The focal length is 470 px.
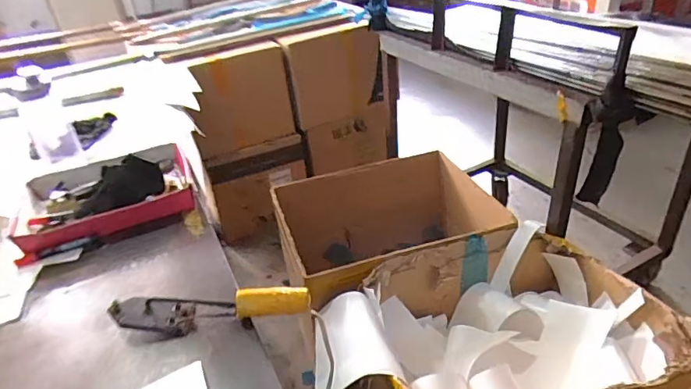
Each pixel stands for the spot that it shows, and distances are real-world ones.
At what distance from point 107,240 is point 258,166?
1.149 m

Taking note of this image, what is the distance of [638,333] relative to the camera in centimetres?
94.5

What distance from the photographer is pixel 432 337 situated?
3.606 ft

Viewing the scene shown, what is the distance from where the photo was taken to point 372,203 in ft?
4.815

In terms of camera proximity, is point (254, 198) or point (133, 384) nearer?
point (133, 384)

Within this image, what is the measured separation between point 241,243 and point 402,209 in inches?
36.03

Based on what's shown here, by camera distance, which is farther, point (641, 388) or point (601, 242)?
point (601, 242)

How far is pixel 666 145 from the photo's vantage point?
158.2 cm

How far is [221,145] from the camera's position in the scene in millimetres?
1821

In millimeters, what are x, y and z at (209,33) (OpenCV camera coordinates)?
(-660, -781, 2288)

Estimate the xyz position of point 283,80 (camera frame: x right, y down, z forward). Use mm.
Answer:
(-254, -468, 1933)

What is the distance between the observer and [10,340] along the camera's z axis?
25.48 inches

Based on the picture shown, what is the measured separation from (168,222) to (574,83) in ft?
2.897

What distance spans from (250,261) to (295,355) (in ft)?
1.550

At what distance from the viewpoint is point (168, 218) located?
2.874 feet

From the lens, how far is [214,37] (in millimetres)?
2257

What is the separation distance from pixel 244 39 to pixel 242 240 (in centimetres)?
92.4

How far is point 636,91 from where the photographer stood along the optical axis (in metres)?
0.911

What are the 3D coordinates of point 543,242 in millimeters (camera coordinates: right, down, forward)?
(466, 113, 1108)

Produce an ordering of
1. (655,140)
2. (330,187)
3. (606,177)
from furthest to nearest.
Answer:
(655,140)
(330,187)
(606,177)

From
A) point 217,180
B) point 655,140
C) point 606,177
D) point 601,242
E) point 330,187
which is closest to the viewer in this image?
point 606,177

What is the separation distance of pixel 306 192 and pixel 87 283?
2.465ft

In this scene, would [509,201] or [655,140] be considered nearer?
[655,140]
